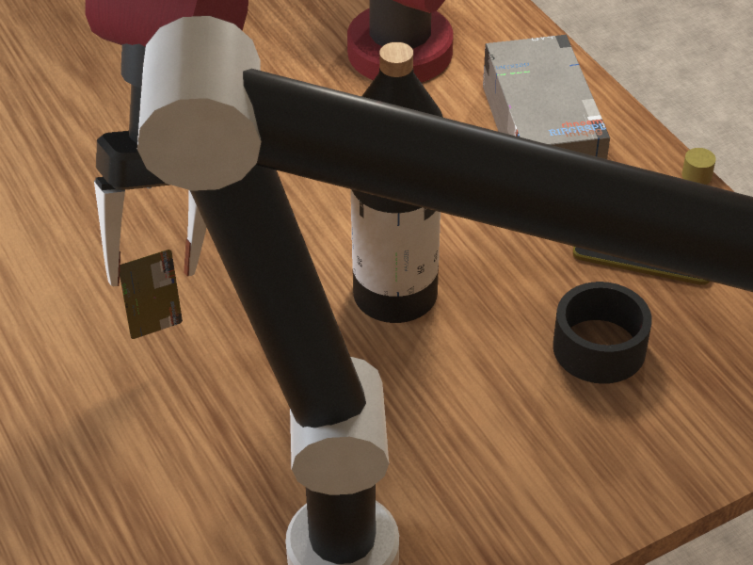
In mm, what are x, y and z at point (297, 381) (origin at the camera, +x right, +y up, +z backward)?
(-58, -74, -1114)

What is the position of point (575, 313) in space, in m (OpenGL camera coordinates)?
(0.201, -0.031, -1.514)

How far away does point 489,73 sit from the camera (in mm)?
1741

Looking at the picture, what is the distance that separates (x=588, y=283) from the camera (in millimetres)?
1502

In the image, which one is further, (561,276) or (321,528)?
(561,276)

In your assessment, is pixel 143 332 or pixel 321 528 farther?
pixel 143 332

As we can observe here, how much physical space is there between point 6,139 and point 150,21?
1.732 feet

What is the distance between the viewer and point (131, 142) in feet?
4.431

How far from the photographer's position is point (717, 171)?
9.537ft

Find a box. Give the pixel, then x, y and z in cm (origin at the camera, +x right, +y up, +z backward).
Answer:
(543,94), at (18.7, 21.0, -168.0)

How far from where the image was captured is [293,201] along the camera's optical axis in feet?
5.436

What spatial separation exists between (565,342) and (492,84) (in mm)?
397

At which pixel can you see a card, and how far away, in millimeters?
(151, 294), 1442 millimeters

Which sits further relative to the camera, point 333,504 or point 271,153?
point 333,504

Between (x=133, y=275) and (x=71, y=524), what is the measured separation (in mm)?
238

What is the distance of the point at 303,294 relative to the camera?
3.468 feet

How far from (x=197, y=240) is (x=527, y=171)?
57.1cm

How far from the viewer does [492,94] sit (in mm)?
1741

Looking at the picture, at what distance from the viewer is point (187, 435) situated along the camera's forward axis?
4.703ft
